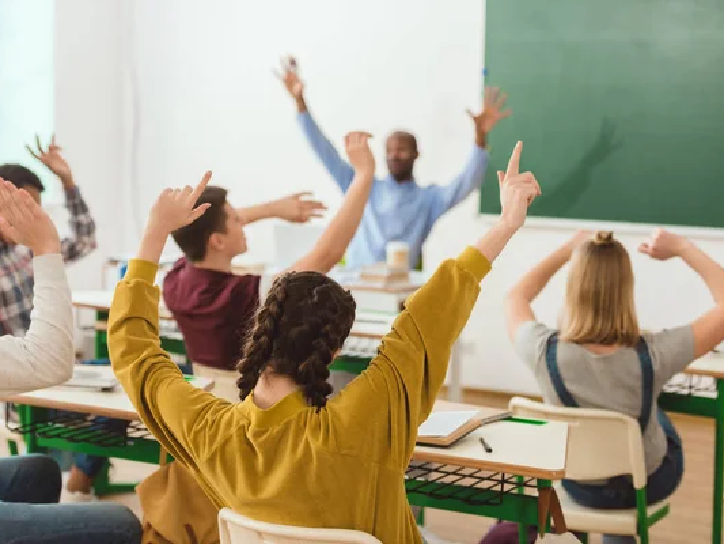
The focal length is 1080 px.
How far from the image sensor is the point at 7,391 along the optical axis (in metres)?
1.96

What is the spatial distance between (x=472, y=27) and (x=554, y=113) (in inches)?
26.1

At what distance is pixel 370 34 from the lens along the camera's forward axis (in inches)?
239

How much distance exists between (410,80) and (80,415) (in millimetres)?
3256

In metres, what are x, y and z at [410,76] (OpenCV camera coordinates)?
(0.27, -1.08, 5.96)

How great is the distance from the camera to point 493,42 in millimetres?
5696

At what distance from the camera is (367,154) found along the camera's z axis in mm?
2629

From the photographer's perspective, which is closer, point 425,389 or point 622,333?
point 425,389

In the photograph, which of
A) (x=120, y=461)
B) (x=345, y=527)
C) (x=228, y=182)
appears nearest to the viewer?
(x=345, y=527)

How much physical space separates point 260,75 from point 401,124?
1.00 metres

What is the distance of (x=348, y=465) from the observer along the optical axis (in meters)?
1.71

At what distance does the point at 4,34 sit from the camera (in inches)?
252

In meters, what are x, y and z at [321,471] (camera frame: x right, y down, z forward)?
(-0.06, 0.31, 1.70)

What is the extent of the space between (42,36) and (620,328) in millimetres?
4557

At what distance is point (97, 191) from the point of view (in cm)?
677

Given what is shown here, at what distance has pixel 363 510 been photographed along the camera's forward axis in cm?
174

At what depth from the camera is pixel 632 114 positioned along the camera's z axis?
17.6 ft

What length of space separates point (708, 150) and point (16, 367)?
409cm

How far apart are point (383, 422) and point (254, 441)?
209 millimetres

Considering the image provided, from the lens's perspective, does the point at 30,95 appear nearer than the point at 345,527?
No

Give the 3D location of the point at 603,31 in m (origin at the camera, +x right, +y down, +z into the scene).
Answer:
(1.21, -1.20, 5.40)

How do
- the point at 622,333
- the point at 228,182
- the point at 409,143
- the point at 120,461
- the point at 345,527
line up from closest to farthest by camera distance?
the point at 345,527 → the point at 622,333 → the point at 120,461 → the point at 409,143 → the point at 228,182

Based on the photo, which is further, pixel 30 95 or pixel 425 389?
pixel 30 95
